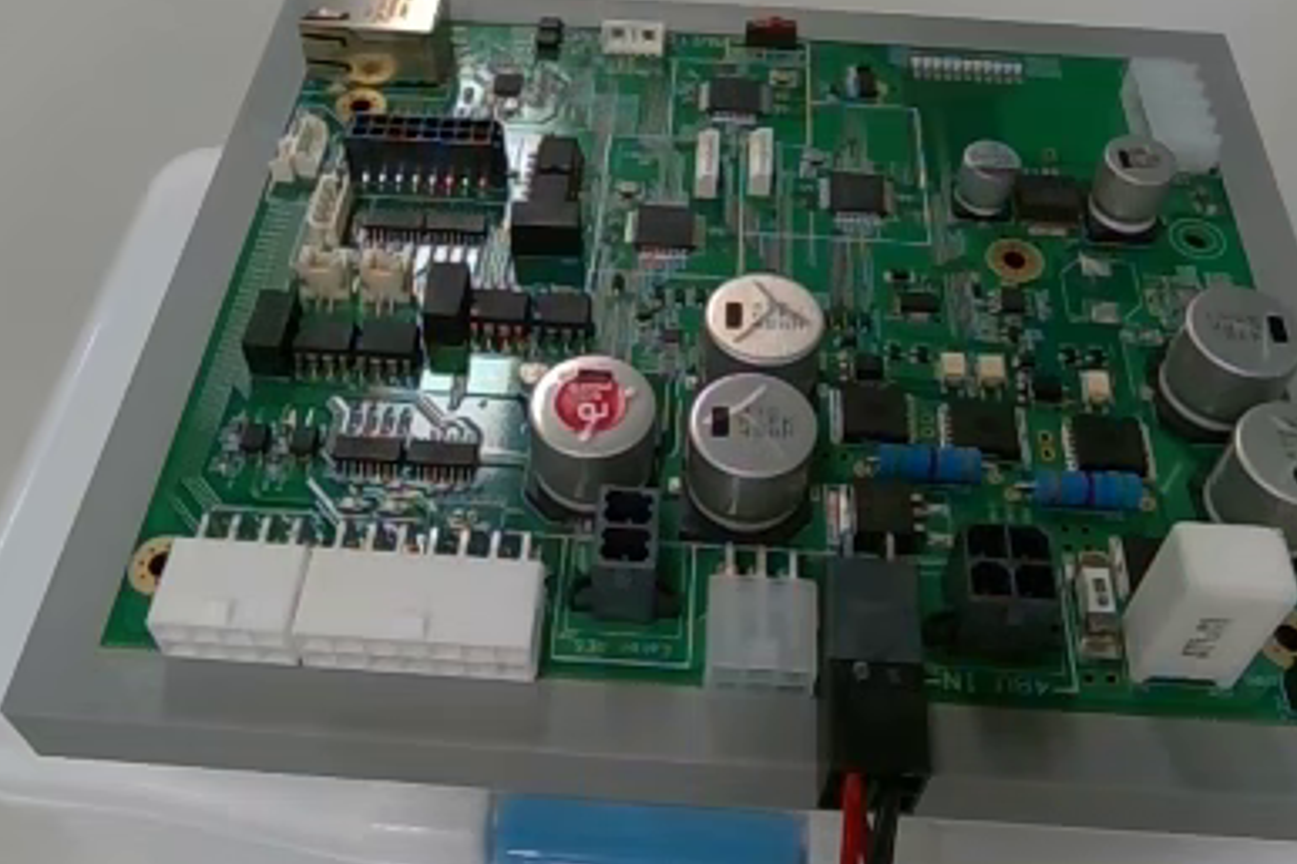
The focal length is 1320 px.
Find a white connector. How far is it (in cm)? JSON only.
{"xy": [199, 596], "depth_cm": 17.2}
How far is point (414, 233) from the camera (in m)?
0.227
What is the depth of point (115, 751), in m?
0.176
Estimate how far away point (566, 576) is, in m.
0.185
